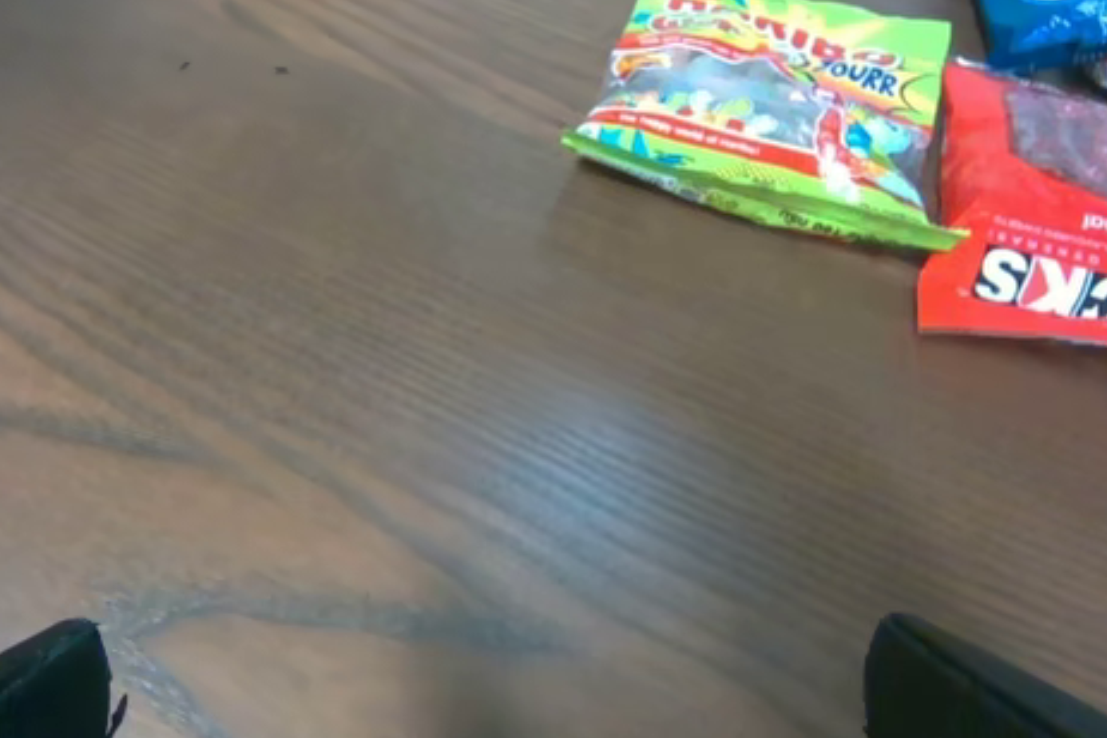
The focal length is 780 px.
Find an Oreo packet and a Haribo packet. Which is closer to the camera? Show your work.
Oreo packet: pixel (1053, 15), depth ≈ 35.2 cm
Haribo packet: pixel (765, 109), depth ≈ 29.4 cm
Compare the depths: 29.4 < 35.2
Closer to the camera: Haribo packet
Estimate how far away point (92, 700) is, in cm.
9.3
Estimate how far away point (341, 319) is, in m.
0.248
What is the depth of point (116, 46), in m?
0.310
